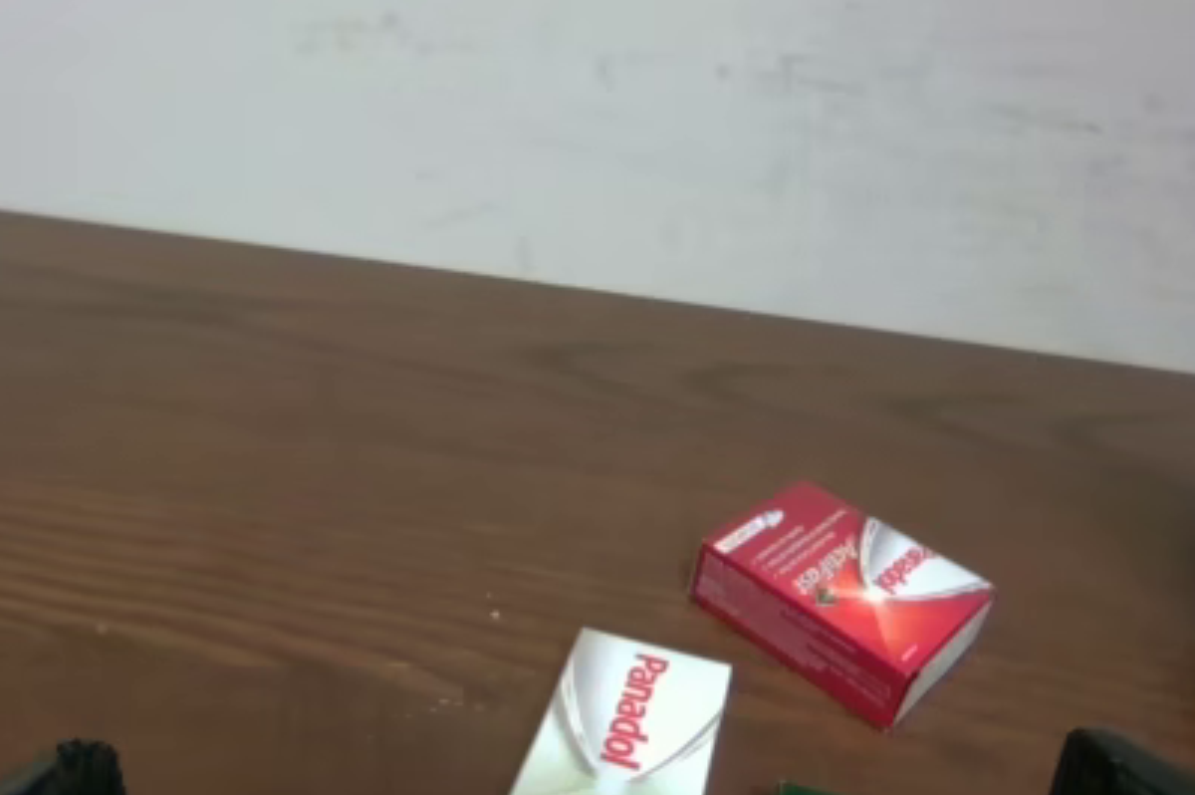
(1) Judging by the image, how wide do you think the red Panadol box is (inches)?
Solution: Best guess: 3.5 inches.
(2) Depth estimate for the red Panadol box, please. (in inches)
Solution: 13.5 inches.
